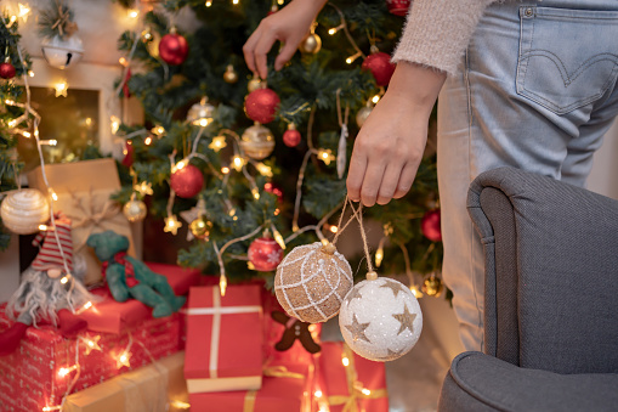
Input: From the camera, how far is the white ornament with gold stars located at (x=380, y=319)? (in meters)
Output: 0.94
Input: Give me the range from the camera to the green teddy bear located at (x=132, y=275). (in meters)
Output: 1.43
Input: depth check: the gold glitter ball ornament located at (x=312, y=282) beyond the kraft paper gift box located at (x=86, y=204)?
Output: no
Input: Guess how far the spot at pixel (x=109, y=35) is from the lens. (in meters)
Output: 1.54
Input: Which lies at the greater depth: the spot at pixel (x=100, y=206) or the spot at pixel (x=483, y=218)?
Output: spot at pixel (x=100, y=206)
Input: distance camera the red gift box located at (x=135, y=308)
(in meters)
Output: 1.38
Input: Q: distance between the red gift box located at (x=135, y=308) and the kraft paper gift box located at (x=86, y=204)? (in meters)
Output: 0.24
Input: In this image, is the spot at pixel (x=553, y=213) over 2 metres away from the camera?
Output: no
